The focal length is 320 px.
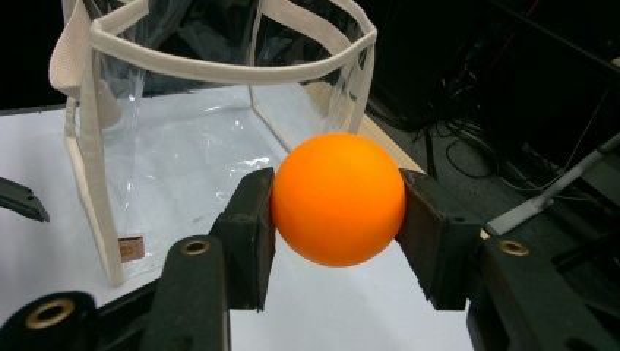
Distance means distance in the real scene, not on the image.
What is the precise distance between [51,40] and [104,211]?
105.4cm

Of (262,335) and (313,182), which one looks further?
(262,335)

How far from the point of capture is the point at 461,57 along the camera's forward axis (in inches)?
64.22

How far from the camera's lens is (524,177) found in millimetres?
1606

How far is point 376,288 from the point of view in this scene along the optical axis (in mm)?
334

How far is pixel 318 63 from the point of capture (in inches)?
7.51

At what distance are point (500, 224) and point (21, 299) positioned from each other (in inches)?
58.80

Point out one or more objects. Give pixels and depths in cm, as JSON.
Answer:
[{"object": "orange ball", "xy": [337, 198], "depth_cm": 8.2}]

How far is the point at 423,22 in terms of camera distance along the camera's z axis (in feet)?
4.508

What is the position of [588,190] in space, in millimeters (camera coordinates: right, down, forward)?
(1298, 75, 1467)

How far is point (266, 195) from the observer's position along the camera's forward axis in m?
0.087

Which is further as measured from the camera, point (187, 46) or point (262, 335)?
point (187, 46)

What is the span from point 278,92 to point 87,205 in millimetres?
323

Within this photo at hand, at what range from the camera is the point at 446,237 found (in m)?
0.070

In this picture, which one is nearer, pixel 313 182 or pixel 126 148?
pixel 313 182

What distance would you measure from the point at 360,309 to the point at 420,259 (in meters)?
0.259

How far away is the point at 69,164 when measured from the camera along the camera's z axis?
1.145 ft

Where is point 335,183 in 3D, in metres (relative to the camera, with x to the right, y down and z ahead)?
(0.007, 0.002, 0.083)
